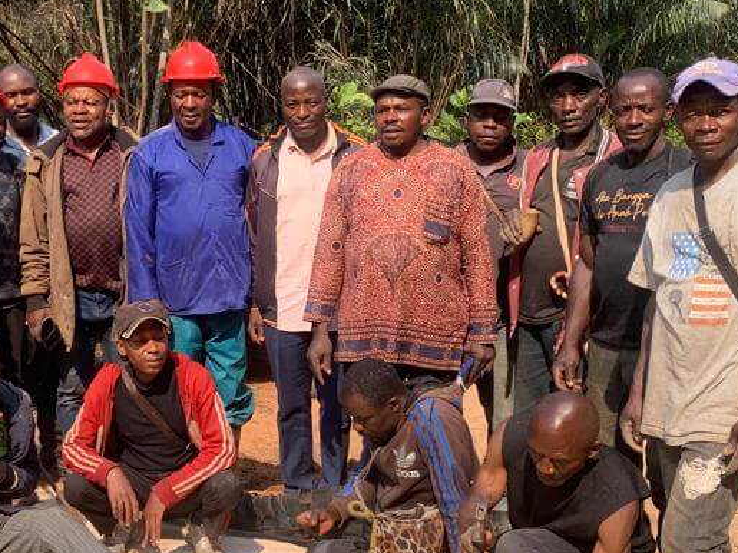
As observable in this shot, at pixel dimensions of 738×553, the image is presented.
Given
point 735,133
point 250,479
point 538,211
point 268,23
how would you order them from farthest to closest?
1. point 268,23
2. point 250,479
3. point 538,211
4. point 735,133

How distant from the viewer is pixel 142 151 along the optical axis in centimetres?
514

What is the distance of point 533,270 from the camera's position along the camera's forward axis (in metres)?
5.08

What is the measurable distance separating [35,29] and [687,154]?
701cm

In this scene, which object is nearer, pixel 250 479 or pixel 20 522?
pixel 20 522

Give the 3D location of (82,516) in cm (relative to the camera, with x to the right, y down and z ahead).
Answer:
(-111, 93, 460)

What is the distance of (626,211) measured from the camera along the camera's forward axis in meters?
4.51

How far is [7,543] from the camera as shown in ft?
13.9

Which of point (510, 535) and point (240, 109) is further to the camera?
point (240, 109)

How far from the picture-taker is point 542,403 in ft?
12.2

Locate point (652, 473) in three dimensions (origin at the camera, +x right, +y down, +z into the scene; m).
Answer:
(0.94, 0.66, 4.20)

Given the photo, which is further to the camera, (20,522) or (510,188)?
(510,188)

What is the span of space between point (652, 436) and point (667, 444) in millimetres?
66

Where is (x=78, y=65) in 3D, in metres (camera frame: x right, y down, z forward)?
(-1.27, -0.92, 5.23)

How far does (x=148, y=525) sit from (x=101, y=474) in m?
0.26

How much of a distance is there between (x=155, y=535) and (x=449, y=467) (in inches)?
43.0

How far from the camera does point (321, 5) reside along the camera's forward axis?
438 inches

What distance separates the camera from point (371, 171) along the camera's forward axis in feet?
16.0

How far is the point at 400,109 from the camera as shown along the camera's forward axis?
4.78 metres

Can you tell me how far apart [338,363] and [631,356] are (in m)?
1.14

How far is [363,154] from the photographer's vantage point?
4926 millimetres

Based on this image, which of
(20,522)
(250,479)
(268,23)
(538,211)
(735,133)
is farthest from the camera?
(268,23)

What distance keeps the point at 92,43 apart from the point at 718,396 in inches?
284
